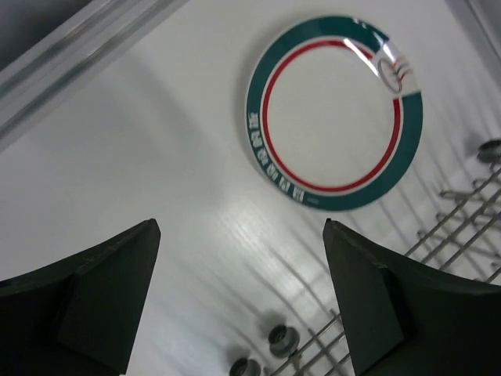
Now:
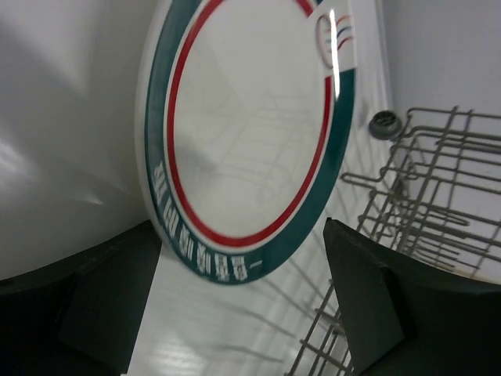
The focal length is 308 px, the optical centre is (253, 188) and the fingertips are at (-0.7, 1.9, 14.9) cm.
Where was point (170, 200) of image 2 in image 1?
[258, 132]
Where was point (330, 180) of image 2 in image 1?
[400, 172]
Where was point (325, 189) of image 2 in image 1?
[393, 178]
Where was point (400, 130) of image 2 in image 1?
out of view
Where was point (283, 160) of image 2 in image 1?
[353, 150]
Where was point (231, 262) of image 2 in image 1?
[293, 187]
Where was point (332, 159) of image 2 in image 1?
[406, 158]
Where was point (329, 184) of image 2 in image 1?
[398, 175]
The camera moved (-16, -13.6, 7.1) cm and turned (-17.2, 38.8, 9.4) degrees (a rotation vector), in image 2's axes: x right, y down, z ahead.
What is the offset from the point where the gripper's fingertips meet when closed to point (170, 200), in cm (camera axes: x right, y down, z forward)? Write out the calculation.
In image 1: (258, 132)
Lens distortion: small
Corrected for the turn = (258, 132) rotated by (17.2, -38.8, -9.4) degrees = (-31, 11)
Shift in x = -31 - 170 = -201 px
Pixels from centre = -31 - 253 = -284 px
Depth = (focal length * move right - pixels from centre * move ahead) / shift = (308 * (-16) - (-284) * 7.1) / (-201) = (-4928 - (-2016.4)) / (-201) = -2911.6 / (-201) = 14.5 cm
Right of the camera = (x - centre x) * depth / focal length = (170 - 253) * 14.5 / 308 = -3.9 cm
Down from the camera = (y - centre y) * depth / focal length = (200 - 188) * 14.5 / 308 = 0.6 cm
From the fingertips = (right, down, depth) - fingertips = (-3.9, 0.6, 14.5) - (-0.7, 1.9, 14.9) = (-3.2, -1.3, -0.4) cm
If I closed now, would that point be between the fingertips? maybe
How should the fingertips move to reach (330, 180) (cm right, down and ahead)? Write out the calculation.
In image 1: (400, 172)
Lens distortion: small
Corrected for the turn = (400, 172) rotated by (17.2, -38.8, -9.4) degrees = (169, 70)
Shift in x = 169 - 330 = -161 px
Pixels from centre = 169 - 253 = -84 px
Depth = (focal length * move right - pixels from centre * move ahead) / shift = (308 * (-16) - (-84) * 7.1) / (-161) = (-4928 - (-596.4)) / (-161) = -4331.6 / (-161) = 26.9 cm
Right of the camera = (x - centre x) * depth / focal length = (330 - 253) * 26.9 / 308 = 6.7 cm
Down from the camera = (y - centre y) * depth / focal length = (180 - 188) * 26.9 / 308 = -0.7 cm
From the fingertips = (right, down, depth) - fingertips = (6.7, -0.7, 26.9) - (-0.7, 1.9, 14.9) = (7.4, -2.6, 12.0) cm
If I closed now, would that point be between the fingertips? no
